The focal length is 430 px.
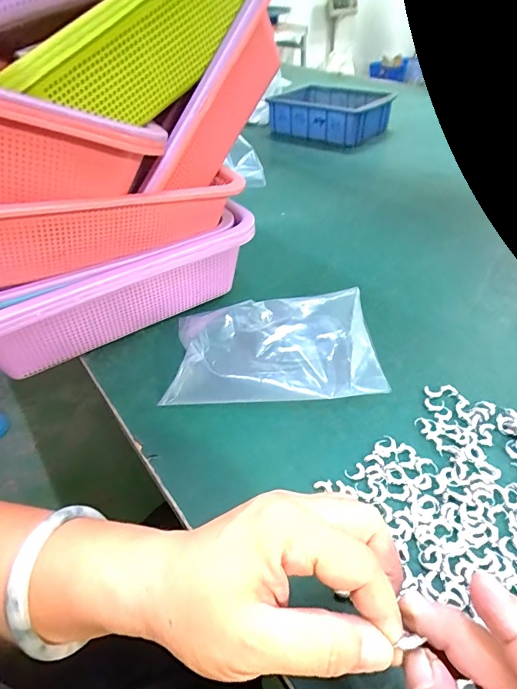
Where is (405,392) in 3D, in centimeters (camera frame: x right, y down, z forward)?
(12.9, 4.2, 37.7)

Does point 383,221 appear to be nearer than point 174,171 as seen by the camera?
No

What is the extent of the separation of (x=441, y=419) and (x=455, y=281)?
0.743ft

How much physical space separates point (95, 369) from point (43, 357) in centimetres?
4.7

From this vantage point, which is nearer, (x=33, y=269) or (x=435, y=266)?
(x=33, y=269)

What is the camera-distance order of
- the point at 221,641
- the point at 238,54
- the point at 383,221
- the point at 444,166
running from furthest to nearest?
the point at 444,166, the point at 383,221, the point at 238,54, the point at 221,641

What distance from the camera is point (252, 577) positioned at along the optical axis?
6.60 inches

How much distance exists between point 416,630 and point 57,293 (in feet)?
1.070

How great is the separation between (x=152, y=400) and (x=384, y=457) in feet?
0.655

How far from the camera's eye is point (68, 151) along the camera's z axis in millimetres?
313

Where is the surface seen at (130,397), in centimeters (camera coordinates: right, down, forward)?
(-11.5, 4.8, 38.6)

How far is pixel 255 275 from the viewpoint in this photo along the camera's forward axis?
1.723 feet

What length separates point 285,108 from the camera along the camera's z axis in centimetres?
95.4

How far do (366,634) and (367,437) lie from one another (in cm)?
18.2

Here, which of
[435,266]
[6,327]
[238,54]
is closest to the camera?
[6,327]

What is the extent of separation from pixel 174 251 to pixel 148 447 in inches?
7.12

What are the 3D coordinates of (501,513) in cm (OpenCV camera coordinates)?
(16.2, 11.2, 28.6)

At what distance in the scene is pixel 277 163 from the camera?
88.0cm

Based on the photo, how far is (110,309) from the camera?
0.400 m

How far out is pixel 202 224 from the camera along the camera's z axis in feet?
1.387

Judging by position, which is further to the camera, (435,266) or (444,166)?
(444,166)

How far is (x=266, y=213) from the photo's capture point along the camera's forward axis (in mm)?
678

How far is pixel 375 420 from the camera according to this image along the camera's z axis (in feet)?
1.161
